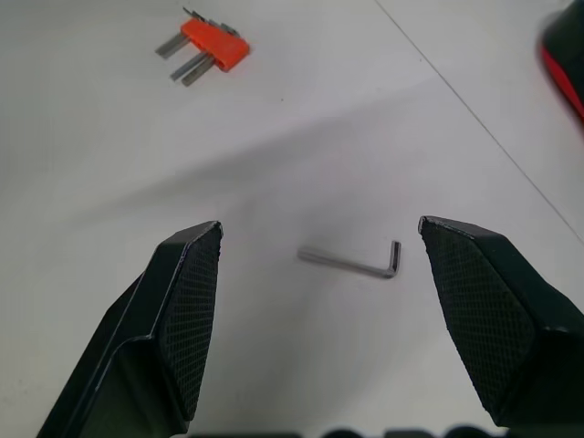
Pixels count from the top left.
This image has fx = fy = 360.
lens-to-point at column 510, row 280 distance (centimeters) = 7
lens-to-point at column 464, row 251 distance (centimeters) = 8
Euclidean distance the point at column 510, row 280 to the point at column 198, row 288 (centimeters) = 6
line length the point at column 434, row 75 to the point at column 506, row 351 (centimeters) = 35
